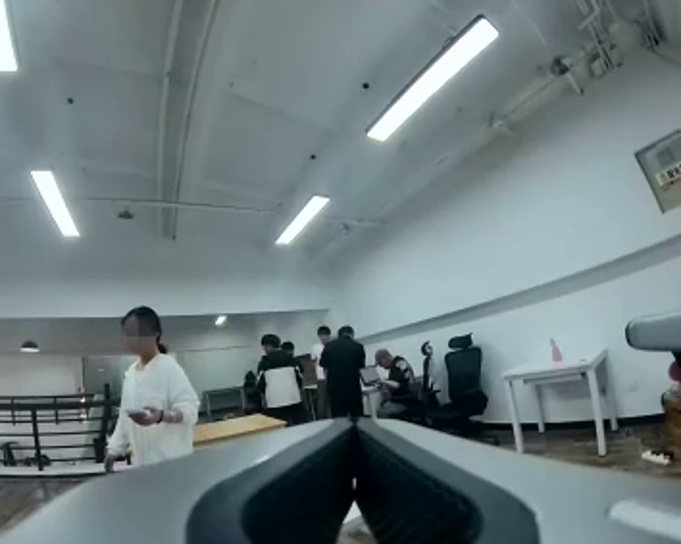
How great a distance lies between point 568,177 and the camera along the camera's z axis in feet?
6.462

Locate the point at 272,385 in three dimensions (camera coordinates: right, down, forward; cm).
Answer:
(-77.1, 126.8, 304.9)

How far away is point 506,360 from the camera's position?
98.57 inches

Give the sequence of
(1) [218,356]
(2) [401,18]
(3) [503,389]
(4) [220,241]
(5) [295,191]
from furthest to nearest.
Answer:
1. (1) [218,356]
2. (4) [220,241]
3. (5) [295,191]
4. (3) [503,389]
5. (2) [401,18]

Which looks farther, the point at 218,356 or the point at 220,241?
the point at 218,356

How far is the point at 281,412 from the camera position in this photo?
3042 mm

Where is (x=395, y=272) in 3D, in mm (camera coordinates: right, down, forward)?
(713, -2, 3700)

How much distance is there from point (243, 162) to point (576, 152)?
310.9cm

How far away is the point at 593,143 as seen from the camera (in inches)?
69.72

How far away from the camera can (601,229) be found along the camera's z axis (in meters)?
1.779

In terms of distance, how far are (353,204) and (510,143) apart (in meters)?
2.056

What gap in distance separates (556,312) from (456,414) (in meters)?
1.264

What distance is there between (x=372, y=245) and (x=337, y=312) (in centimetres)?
135.4

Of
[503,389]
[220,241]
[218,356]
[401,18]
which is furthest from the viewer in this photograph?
[218,356]

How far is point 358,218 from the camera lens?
3923 mm

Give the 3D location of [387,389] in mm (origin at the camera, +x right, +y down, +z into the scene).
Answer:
(532, 1340, 3099)

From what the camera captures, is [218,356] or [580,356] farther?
[218,356]

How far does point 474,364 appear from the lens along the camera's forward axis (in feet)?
8.382

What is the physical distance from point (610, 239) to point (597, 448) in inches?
62.74

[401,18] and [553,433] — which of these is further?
[553,433]

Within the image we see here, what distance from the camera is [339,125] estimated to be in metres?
2.550

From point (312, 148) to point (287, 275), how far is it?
2.262 metres

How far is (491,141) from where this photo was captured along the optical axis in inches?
100.52
